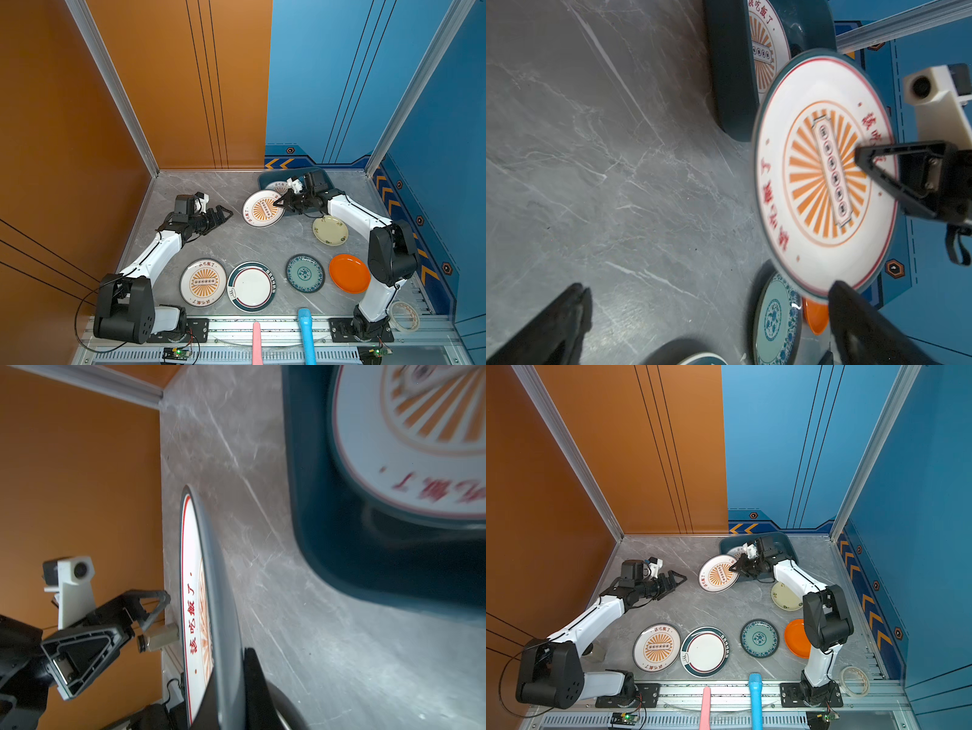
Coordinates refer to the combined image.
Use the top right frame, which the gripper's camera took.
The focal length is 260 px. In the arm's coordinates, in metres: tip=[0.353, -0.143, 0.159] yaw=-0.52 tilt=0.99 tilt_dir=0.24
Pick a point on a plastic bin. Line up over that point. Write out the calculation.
Plastic bin: pixel (724, 44)
Spot straight below the gripper: (559, 246)
Error right in the picture ≈ 0.149 m
Error up in the picture ≈ 0.197 m
Picture right, in the arm's axes = (cos(yaw), sin(yaw)) = (cos(-0.52), sin(-0.52)) = (0.868, -0.497)
Picture up, in the arm's axes = (-sin(yaw), cos(yaw)) = (0.497, 0.868)
Move = error right × picture right + error up × picture up = 0.149 × (0.868, -0.497) + 0.197 × (0.497, 0.868) = (0.227, 0.097) m
Target = tip + move = (0.353, -0.143) + (0.227, 0.097) = (0.580, -0.046) m
Distance to move = √(0.227² + 0.097²) = 0.247 m
Lined up to begin with (within 0.02 m)? 0.247 ≥ 0.02, so no
